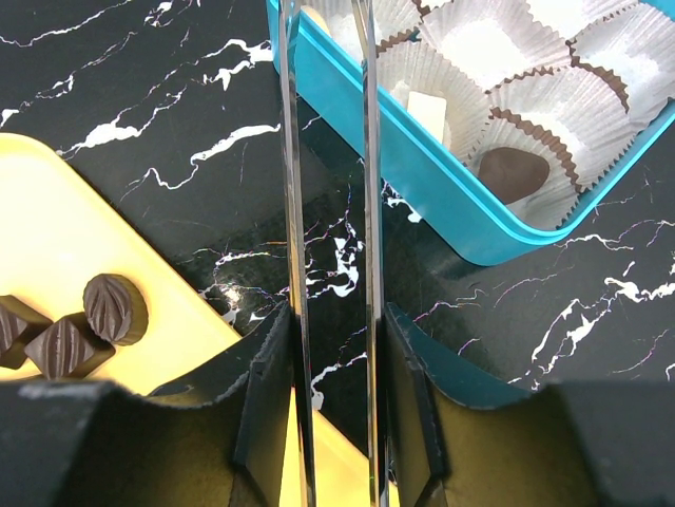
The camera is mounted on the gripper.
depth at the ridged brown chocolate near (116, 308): 0.19 m
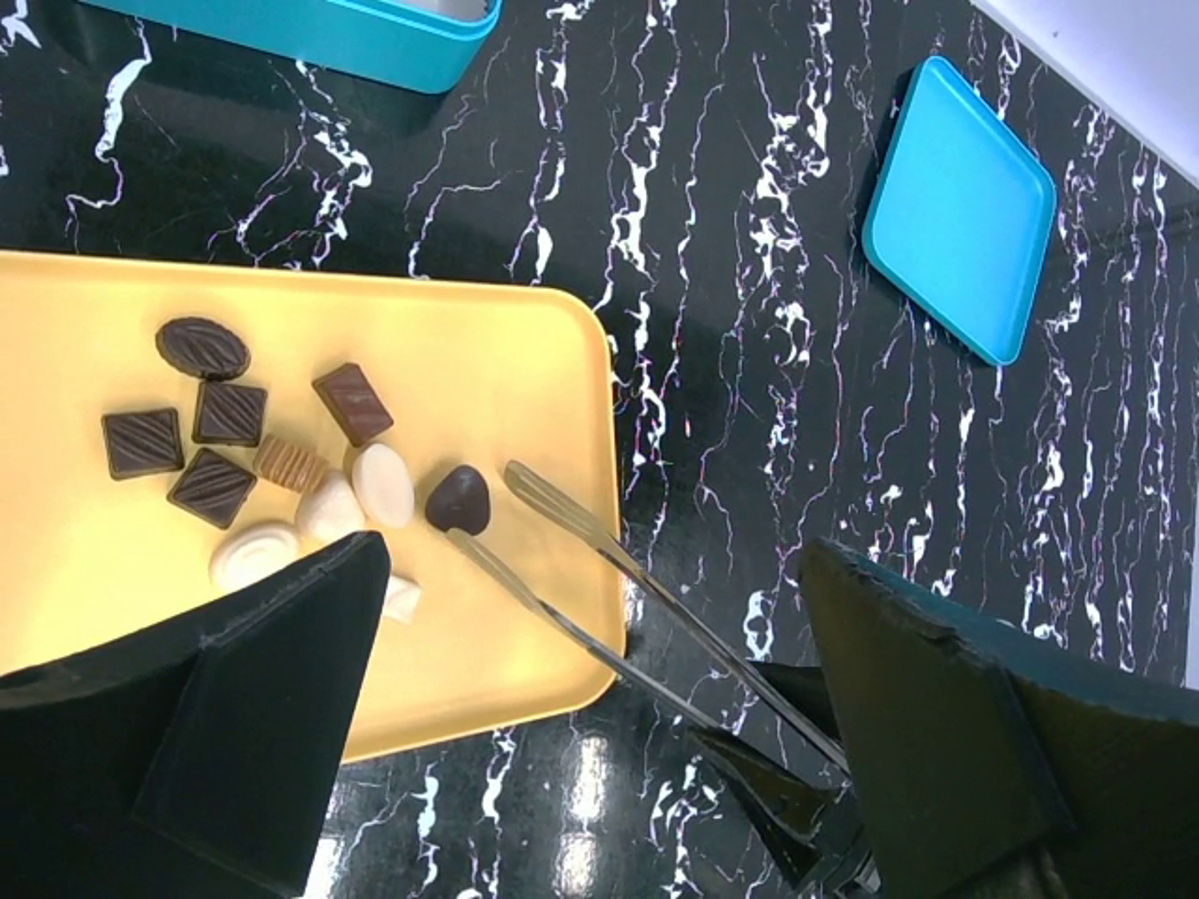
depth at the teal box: 0.33 m
